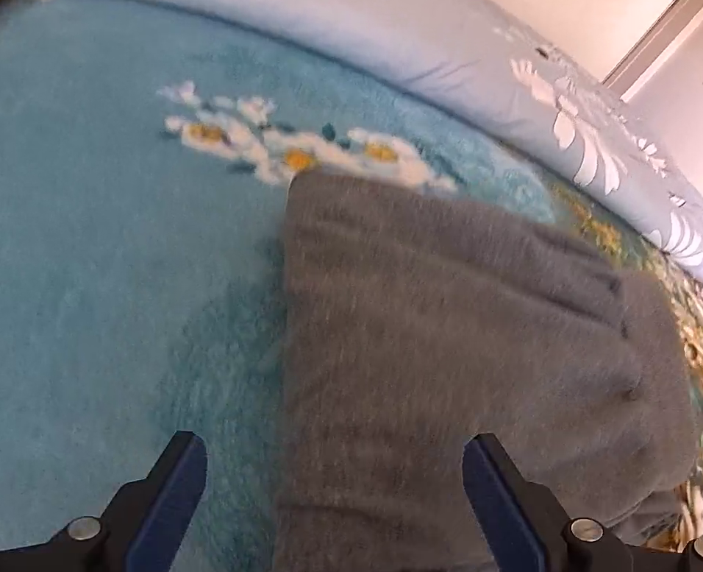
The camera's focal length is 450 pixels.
camera range to point (618, 221): 541 millimetres
depth to point (356, 168): 320 millimetres
pixel of the pale blue duvet: (323, 6)
